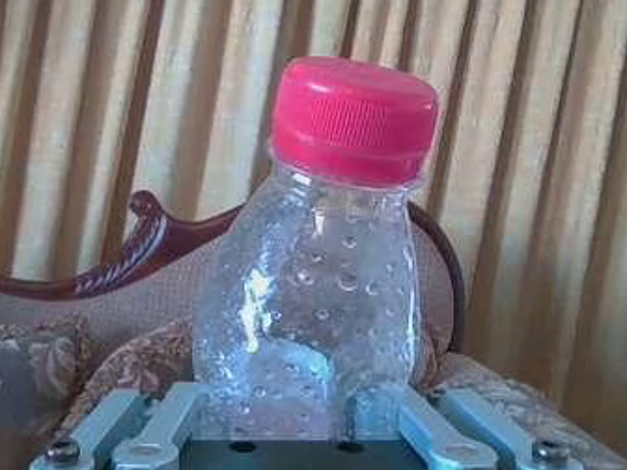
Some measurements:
Out of point (611, 204) and point (90, 275), which is closer in? Tell me briefly. Pretty sure it's point (90, 275).
Please tell me the depth of point (64, 13) as seen from the camera. Report lengths in m. Tell me briefly. It's 2.17 meters away.
What's the camera's distance to point (575, 25)? Report lengths in m. Tell me briefly. It's 2.39 meters away.
So how far is point (611, 204) from point (90, 275)? Report lengths in m. Tell me briefly. Best guess: 1.67 meters.
